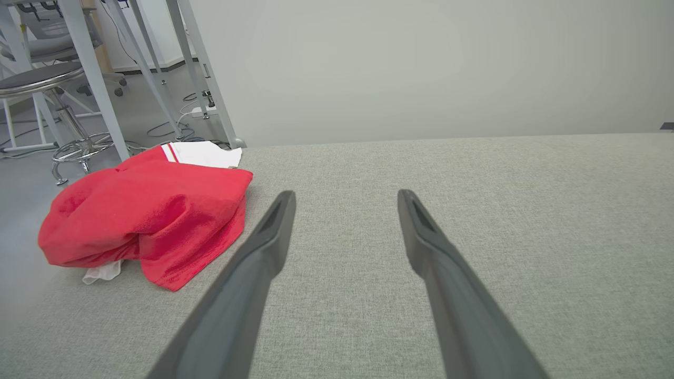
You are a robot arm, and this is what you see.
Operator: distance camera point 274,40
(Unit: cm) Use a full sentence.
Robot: The distance from the camera to point 274,40 is 58.1 centimeters.
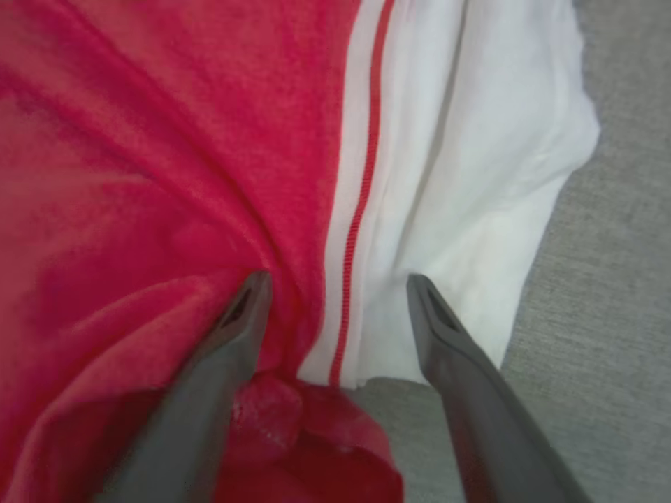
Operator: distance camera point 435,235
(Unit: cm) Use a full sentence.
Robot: The distance from the camera to point 435,235 is 10.3 centimeters.
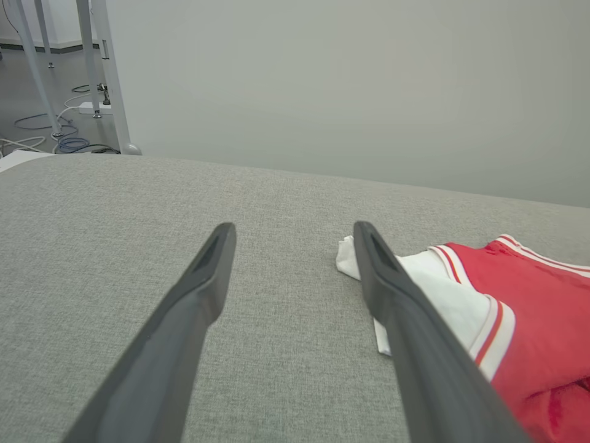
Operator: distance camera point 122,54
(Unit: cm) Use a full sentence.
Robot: The distance from the camera to point 122,54 is 54.2 centimeters.
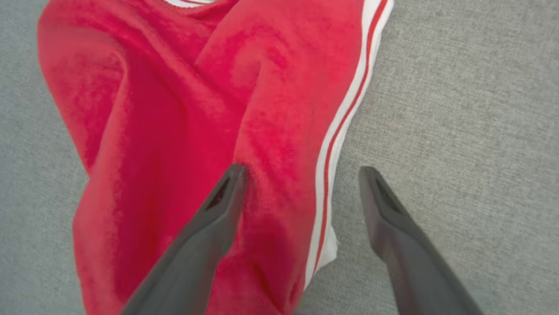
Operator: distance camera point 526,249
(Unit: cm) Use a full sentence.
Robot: The distance from the camera to point 526,249 is 12.6 centimeters.
